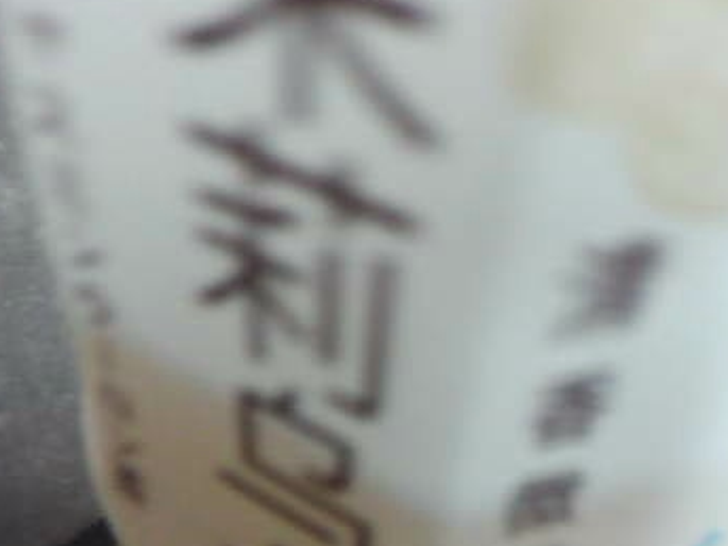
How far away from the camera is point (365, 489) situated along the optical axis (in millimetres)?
58

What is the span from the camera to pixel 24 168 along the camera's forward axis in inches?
9.68

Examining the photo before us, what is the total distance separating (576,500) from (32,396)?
16.4 centimetres

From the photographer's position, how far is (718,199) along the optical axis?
4.8 cm

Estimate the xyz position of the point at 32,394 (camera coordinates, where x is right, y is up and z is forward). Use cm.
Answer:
(-6.7, -2.5, 20.1)

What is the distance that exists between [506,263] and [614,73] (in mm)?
11

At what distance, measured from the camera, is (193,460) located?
63 mm

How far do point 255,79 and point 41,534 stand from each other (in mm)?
155

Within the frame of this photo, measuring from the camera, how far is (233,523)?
0.065m

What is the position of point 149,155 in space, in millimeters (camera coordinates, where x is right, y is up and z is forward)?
(-11, 6, 52)

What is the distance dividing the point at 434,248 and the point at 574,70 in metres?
0.011

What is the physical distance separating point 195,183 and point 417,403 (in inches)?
0.67

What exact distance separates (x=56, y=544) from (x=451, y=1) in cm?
16.1

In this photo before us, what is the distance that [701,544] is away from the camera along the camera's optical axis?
0.065 metres

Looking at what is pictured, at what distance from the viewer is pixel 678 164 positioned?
46 millimetres

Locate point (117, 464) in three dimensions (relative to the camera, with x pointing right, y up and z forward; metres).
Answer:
(-0.017, -0.013, 0.069)

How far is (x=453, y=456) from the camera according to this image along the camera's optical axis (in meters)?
0.055

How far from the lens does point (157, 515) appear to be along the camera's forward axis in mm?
70
